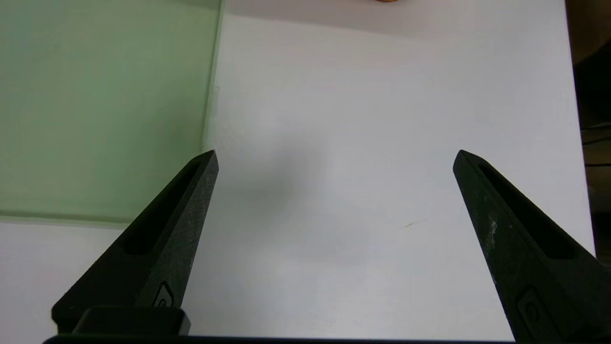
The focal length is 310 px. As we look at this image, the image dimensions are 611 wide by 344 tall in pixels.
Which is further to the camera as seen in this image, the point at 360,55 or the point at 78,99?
the point at 360,55

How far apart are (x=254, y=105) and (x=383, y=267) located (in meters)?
0.196

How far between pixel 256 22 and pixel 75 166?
220mm

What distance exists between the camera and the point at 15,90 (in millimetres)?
274

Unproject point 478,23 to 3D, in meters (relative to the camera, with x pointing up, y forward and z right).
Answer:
(0.177, 0.360, 0.200)

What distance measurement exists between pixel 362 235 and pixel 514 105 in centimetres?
22.9

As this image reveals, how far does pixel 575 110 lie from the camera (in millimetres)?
351

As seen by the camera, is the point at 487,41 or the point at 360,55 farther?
the point at 487,41

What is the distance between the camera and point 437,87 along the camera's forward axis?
0.334m

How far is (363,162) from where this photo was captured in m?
0.304

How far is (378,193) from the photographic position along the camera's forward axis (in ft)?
0.982

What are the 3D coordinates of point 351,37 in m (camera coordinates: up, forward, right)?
(0.148, 0.334, 0.047)

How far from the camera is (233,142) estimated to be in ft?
0.957

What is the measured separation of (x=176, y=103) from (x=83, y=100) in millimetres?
82

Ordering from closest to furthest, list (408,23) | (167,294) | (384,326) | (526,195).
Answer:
1. (167,294)
2. (384,326)
3. (526,195)
4. (408,23)

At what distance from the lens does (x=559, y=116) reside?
34.6 centimetres

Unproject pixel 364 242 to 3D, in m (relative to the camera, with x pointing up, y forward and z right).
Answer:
(-0.063, 0.287, 0.052)

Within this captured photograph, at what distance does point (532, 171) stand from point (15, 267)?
1.596 feet

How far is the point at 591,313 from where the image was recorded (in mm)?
61

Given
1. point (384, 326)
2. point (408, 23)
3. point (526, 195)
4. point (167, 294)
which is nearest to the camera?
point (167, 294)

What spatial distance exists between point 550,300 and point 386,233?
0.746ft

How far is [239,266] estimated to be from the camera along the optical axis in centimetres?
26.9

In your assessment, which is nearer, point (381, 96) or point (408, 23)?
point (381, 96)
